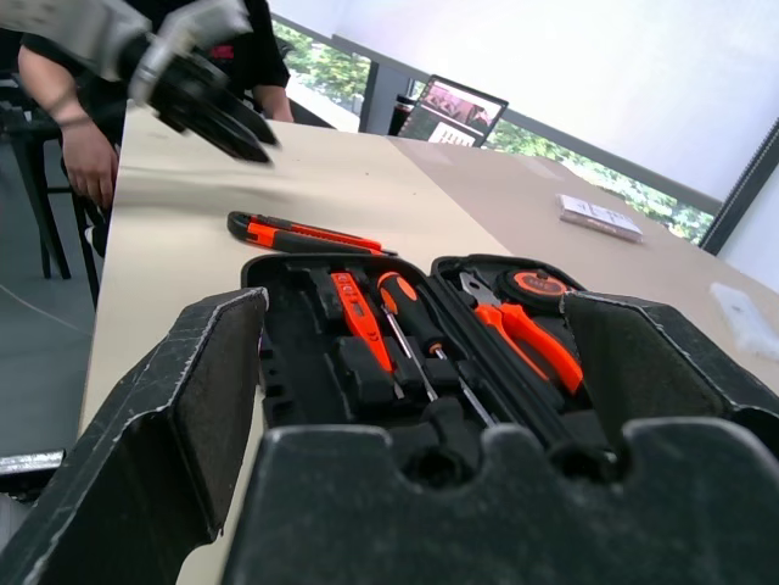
A grasp on the orange-and-black handle at (402,299) requires a jaw opening of about 2.2 centimeters.
